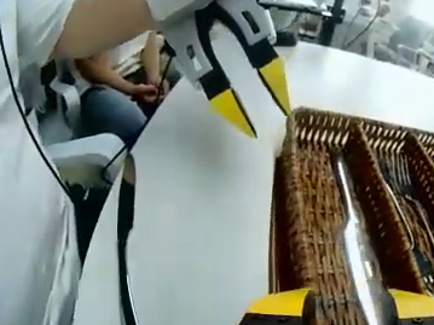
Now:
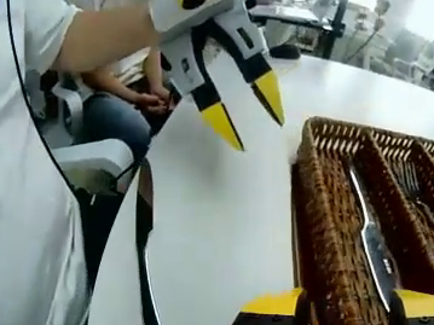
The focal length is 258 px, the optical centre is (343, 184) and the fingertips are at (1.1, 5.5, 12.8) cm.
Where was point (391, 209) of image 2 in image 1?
[377, 206]
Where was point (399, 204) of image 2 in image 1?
[384, 202]
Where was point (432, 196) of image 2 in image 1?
[424, 191]
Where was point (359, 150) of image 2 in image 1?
[349, 142]
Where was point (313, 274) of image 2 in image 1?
[288, 278]
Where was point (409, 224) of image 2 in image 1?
[393, 223]
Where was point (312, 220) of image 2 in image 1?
[289, 220]
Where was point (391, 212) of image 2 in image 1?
[377, 209]
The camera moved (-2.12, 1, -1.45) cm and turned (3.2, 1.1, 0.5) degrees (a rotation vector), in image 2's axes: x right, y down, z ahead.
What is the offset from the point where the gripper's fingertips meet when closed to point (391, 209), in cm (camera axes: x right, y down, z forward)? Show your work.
Match in image 1: (377, 206)
Lens distortion: small
Without the rotation = (377, 206) rotated by (-3.2, -1.1, -0.5) degrees = (372, 220)
Disparity in x = 372 - 391 = -19 px
Pixels from centre = 372 - 343 = 29 px
Depth = (focal length * move right - pixels from centre * move ahead) / disparity = (258 * (-2.12) - 29 * (-1.45)) / (-19) = (-546.96 - (-42.05)) / (-19) = -504.91 / (-19) = 26.6 cm
Right of the camera = (x - centre x) * depth / focal length = (391 - 343) * 26.6 / 258 = 4.9 cm
Down from the camera = (y - centre y) * depth / focal length = (209 - 184) * 26.6 / 258 = 2.6 cm
Offset = (right, down, depth) - fingertips = (4.9, 2.6, 26.6) - (1.1, 5.5, 12.8) = (3.8, -2.9, 13.8) cm
Would closing now pinch that exact spot? no
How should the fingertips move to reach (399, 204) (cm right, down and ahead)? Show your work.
Match in image 1: (384, 202)
Lens distortion: small
Without the rotation = (384, 202) rotated by (-3.2, -1.1, -0.5) degrees = (379, 216)
Disparity in x = 379 - 399 = -20 px
Pixels from centre = 379 - 343 = 36 px
Depth = (focal length * move right - pixels from centre * move ahead) / disparity = (258 * (-2.12) - 36 * (-1.45)) / (-20) = (-546.96 - (-52.2)) / (-20) = -494.76 / (-20) = 24.7 cm
Right of the camera = (x - centre x) * depth / focal length = (399 - 343) * 24.7 / 258 = 5.4 cm
Down from the camera = (y - centre y) * depth / focal length = (204 - 184) * 24.7 / 258 = 1.9 cm
Offset = (right, down, depth) - fingertips = (5.4, 1.9, 24.7) - (1.1, 5.5, 12.8) = (4.3, -3.6, 11.9) cm
Would closing now pinch that exact spot? no
